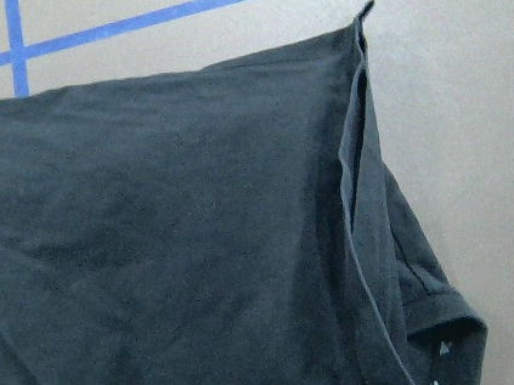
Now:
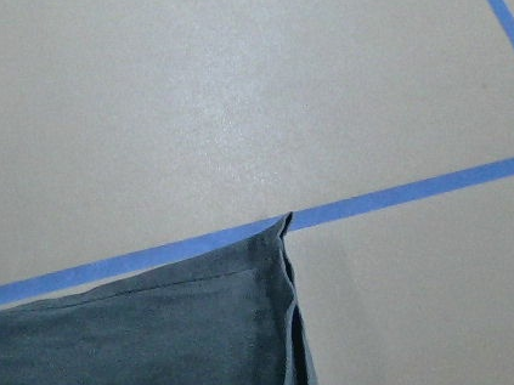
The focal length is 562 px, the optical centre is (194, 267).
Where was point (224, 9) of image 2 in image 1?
out of view
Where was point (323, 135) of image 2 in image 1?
out of view
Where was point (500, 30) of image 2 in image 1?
out of view
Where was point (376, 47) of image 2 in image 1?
out of view
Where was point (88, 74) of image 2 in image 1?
out of view
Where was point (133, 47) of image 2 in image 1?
out of view
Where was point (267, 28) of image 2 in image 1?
out of view
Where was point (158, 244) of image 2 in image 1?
out of view
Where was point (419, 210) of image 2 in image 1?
out of view
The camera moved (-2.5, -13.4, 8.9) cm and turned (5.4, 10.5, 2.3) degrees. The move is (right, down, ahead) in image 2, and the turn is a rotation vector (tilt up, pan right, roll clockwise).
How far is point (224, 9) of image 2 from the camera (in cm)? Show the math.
In image 1: out of view, so can't triangulate
Depth ≈ 34.0 cm
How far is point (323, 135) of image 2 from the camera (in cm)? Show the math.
In image 1: out of view, so can't triangulate
Depth ≈ 31.1 cm
